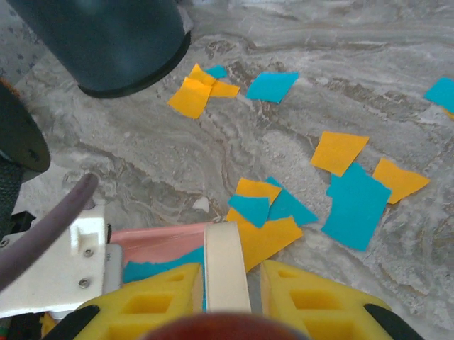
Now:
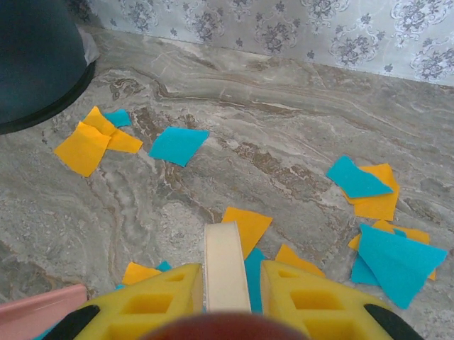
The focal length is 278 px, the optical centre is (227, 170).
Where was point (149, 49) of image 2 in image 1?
[234, 14]
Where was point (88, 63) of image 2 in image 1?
[185, 32]
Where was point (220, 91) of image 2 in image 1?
[306, 39]
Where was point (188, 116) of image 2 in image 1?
[277, 63]
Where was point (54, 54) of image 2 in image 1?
[163, 23]
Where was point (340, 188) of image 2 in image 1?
[440, 106]
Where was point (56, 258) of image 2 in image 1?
[180, 178]
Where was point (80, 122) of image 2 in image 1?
[186, 77]
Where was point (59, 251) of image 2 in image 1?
[182, 173]
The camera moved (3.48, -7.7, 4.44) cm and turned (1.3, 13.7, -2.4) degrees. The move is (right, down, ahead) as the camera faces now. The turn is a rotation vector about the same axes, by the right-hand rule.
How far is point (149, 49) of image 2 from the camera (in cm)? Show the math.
In image 1: (234, 14)
Lens distortion: small
With the camera's turn undone = (234, 14) rotated by (-1.3, -13.7, 2.4) degrees = (174, 18)
Parallax in y = 18 - 49 = -31 px
Pixels from centre = 18 - 170 = -152 px
Depth = (focal length * move down - pixels from centre * move ahead) / parallax = (278 * (-7.7) - (-152) * 4.44) / (-31) = (-2140.6 - (-674.88)) / (-31) = -1465.72 / (-31) = 47.3 cm
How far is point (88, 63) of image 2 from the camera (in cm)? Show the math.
In image 1: (185, 32)
Lens distortion: small
With the camera's turn undone = (185, 32) rotated by (-1.3, -13.7, 2.4) degrees = (120, 28)
Parallax in y = 28 - 63 = -35 px
Pixels from centre = 28 - 170 = -142 px
Depth = (focal length * move down - pixels from centre * move ahead) / parallax = (278 * (-7.7) - (-142) * 4.44) / (-35) = (-2140.6 - (-630.48)) / (-35) = -1510.12 / (-35) = 43.1 cm
